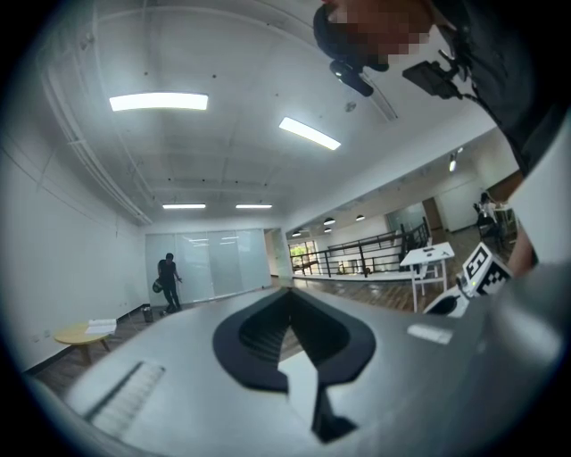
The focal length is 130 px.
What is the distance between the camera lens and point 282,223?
5663mm

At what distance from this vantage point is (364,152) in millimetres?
2645

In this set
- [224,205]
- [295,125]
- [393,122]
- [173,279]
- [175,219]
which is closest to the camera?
[295,125]

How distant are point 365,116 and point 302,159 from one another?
6.216 ft

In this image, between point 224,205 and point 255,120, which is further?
point 224,205

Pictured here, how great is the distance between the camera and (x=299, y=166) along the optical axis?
12.388 feet

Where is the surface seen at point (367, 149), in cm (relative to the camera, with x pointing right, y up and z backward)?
(184.4, 174.4, -257.8)

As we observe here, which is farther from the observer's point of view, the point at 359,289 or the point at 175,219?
the point at 175,219

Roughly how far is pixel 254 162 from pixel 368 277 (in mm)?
4019

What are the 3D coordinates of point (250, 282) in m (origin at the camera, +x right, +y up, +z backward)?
(-1.235, -1.951, -4.358)

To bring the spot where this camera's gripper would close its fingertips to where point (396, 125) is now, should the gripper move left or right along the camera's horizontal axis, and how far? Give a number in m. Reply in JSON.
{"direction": "right", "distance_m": 2.261}

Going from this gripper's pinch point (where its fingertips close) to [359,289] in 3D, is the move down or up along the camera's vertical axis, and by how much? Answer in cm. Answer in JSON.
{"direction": "down", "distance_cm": 127.0}

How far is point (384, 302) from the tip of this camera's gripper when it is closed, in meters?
2.397

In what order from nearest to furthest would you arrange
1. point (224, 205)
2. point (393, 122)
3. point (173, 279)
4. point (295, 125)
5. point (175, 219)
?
point (295, 125) < point (393, 122) < point (173, 279) < point (175, 219) < point (224, 205)

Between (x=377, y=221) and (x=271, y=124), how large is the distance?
542.6 centimetres

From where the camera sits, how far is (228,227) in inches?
177.23

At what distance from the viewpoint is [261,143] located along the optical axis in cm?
270.9

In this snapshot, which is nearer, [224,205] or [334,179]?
[334,179]

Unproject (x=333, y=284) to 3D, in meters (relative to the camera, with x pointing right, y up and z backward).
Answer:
(1.243, -1.551, -3.308)

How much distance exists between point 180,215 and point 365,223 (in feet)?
23.631

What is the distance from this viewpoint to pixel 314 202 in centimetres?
414.8

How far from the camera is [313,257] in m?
5.025

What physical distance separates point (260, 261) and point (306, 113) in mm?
4512

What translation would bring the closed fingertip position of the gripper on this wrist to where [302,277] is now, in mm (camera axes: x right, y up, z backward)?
(626, -1906, -4827)

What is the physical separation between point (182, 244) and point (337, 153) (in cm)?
527.1

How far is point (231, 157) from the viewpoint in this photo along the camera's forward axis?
2843mm

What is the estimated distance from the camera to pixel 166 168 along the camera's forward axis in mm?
2492
